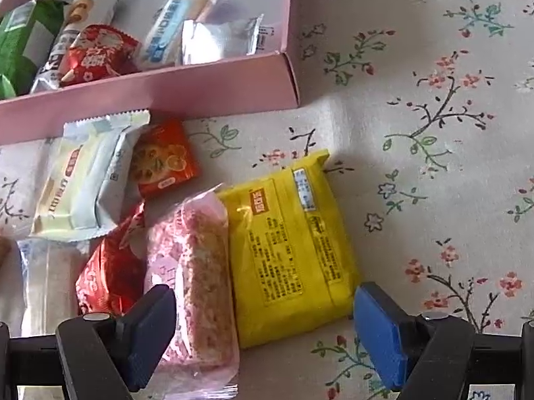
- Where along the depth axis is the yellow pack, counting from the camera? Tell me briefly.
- Looking through the camera, the yellow pack is about 204 millimetres away.
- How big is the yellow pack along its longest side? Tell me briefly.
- The estimate for the length of the yellow pack is 74 millimetres.
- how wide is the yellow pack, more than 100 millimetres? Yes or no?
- No
